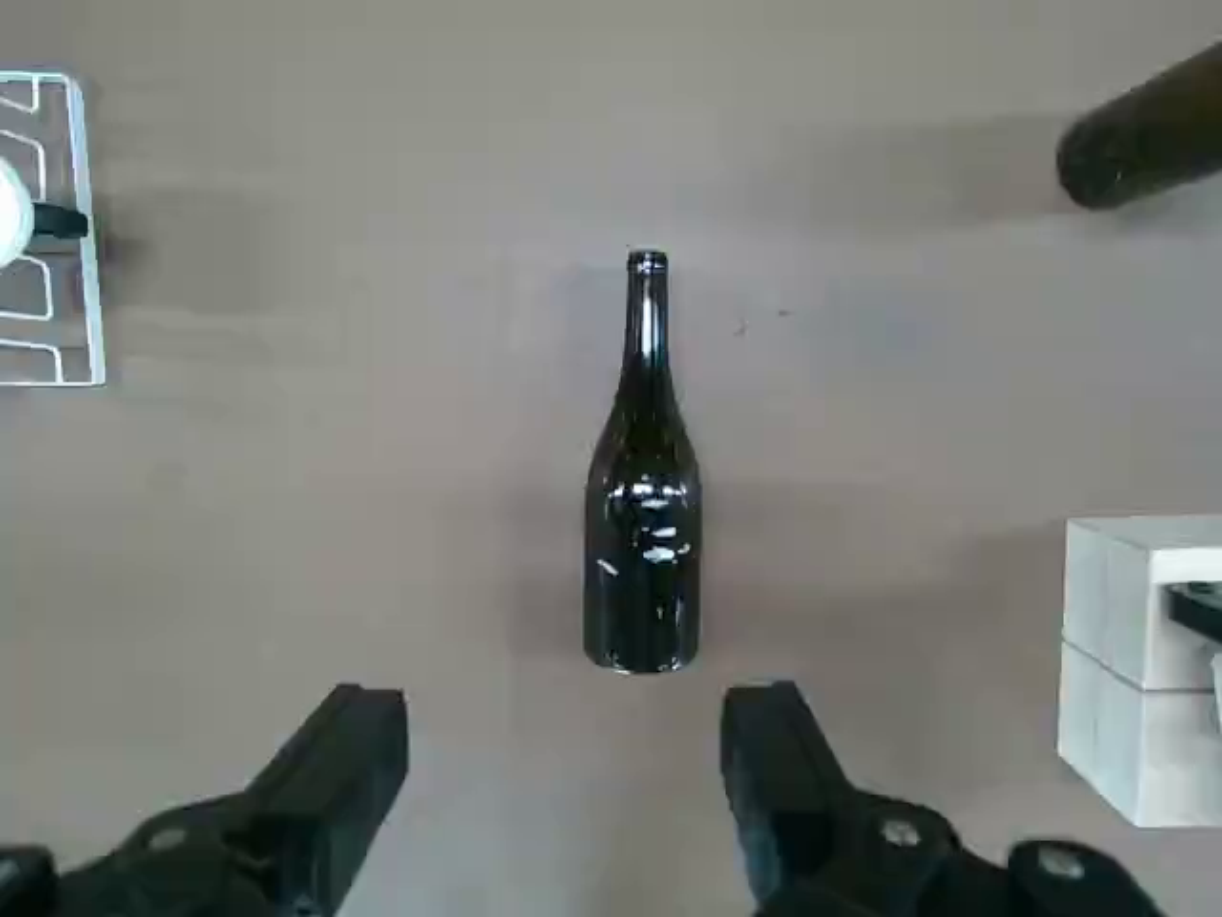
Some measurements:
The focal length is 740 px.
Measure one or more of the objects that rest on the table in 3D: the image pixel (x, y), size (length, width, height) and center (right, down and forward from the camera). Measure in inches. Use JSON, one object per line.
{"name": "dark glass wine bottle", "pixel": [642, 511], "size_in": [11.3, 3.2, 3.3], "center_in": [0.9, 0.0, 21.1]}

